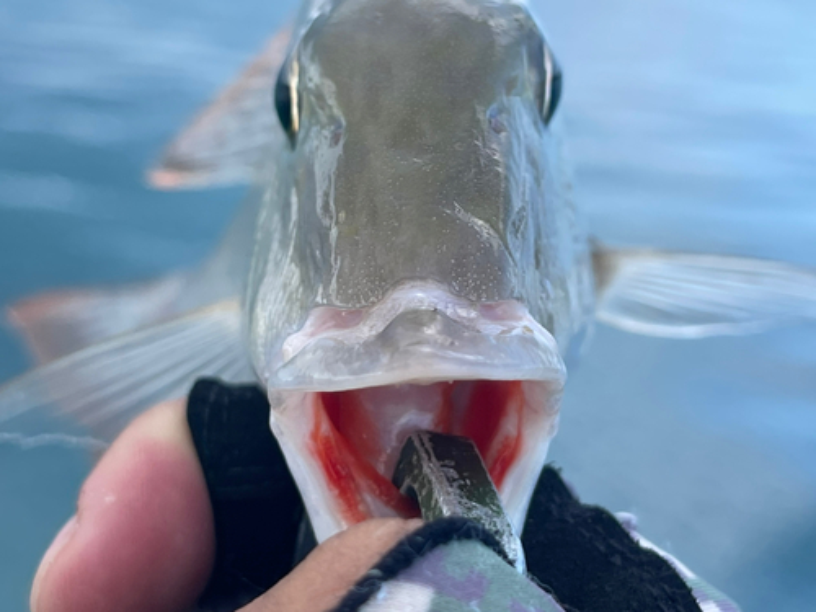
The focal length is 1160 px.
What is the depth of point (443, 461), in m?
0.199
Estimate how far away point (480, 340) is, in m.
0.192
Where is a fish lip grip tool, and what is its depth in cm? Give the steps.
Pixel: (454, 487)
Edge pixels: (407, 441), (524, 560)
Size in the image = sqrt((524 - 407)^2 + (560 - 441)^2) = 167 px
Actual size ≈ 2.8 cm
Distance = focal length * actual size / size in the image = 1160 * 2.8 / 167 = 19.4 cm
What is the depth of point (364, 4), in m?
0.264
